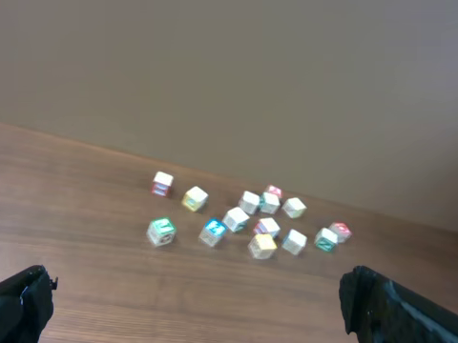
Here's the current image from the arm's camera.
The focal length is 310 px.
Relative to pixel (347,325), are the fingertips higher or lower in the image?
The fingertips are higher in the image.

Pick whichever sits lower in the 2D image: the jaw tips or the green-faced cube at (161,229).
In the 2D image, the jaw tips appear lower than the green-faced cube at (161,229).

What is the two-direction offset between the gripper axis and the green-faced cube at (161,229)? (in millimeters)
You'd move 62 millimeters left and 216 millimeters down.

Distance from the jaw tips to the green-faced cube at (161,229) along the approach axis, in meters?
Close to 0.318 meters.

